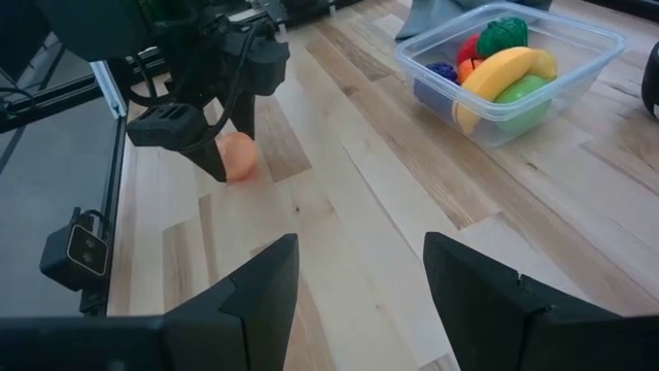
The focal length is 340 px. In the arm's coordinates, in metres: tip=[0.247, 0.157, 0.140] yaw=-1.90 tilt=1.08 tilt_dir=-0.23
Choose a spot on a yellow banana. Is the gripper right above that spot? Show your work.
Yellow banana: pixel (499, 74)
Where the gripper would land: (387, 366)
Gap right in the image ≈ 0.135 m
Gap up in the image ≈ 0.235 m
Image right, in the arm's axes = (cos(yaw), sin(yaw)) = (cos(-1.90), sin(-1.90)) = (-0.323, -0.946)
Image up, in the arm's axes = (-sin(yaw), cos(yaw)) = (0.946, -0.323)
Move = gap right × image right + gap up × image up = 0.135 × (-0.323, -0.946) + 0.235 × (0.946, -0.323) = (0.179, -0.204) m
Target = tip + move = (0.247, 0.157) + (0.179, -0.204) = (0.426, -0.047) m
Distance to move = √(0.179² + (-0.204)²) = 0.271 m
Lined up (within 0.02 m)? 0.271 ≥ 0.02, so no
